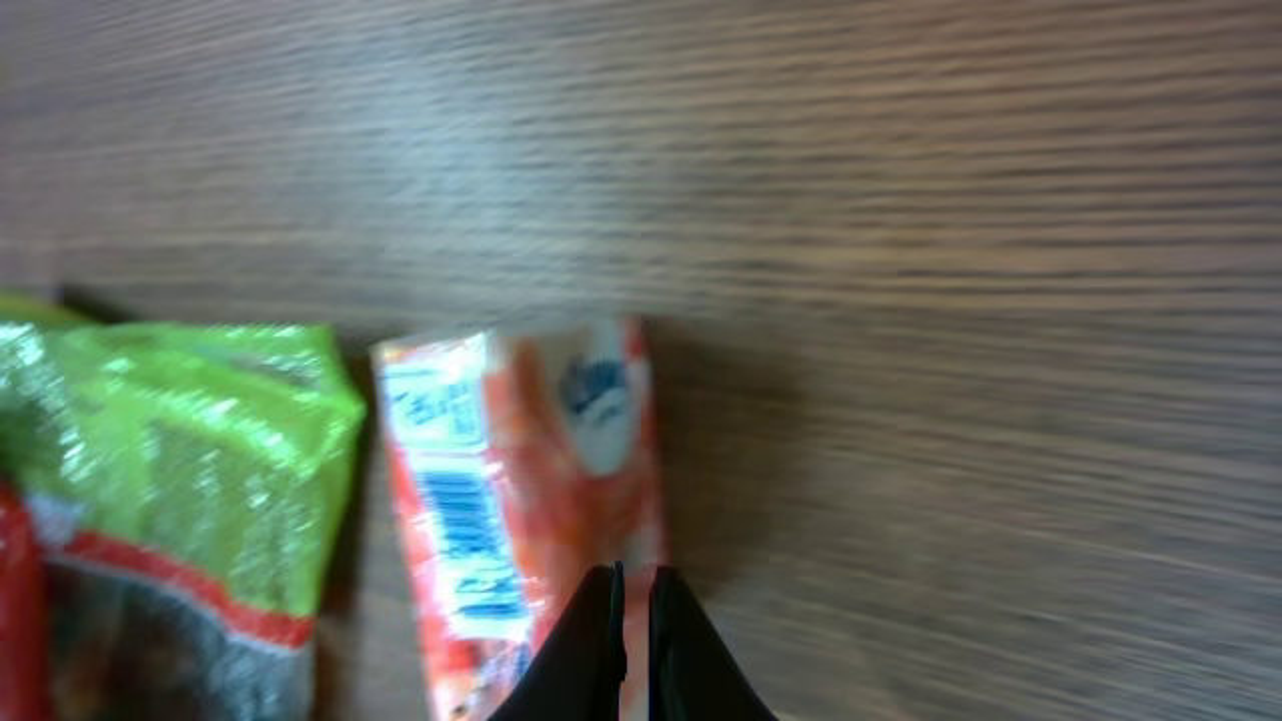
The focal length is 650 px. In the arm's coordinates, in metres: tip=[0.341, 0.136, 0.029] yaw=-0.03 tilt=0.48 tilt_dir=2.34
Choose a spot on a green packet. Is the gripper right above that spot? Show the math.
Green packet: at (181, 427)
Spot straight below the gripper: (704, 512)
Gap right in the image: about -0.142 m
Gap up in the image: about 0.008 m
Image right, in the arm's axes = (cos(yaw), sin(yaw)) = (cos(-0.03), sin(-0.03)) = (1.000, -0.030)
Image up, in the arm's axes = (-sin(yaw), cos(yaw)) = (0.030, 1.000)
Move = gap right * image right + gap up * image up = -0.142 * (1.000, -0.030) + 0.008 * (0.030, 1.000) = (-0.142, 0.012) m
Target = tip + move = (0.341, 0.136) + (-0.142, 0.012) = (0.199, 0.148) m
Distance to move = sqrt((-0.142)^2 + 0.012^2) = 0.143 m
Lined up (within 0.02 m)? 0.143 >= 0.02, so no
